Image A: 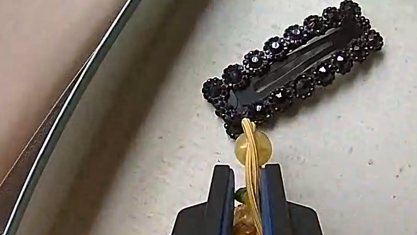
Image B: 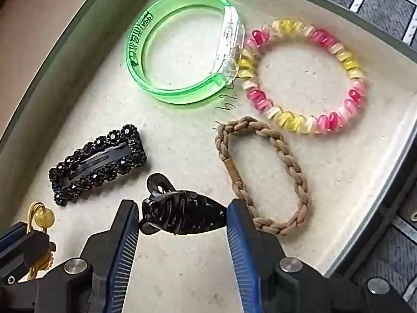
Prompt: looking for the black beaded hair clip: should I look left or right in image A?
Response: Right

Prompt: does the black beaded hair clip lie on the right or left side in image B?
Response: Left

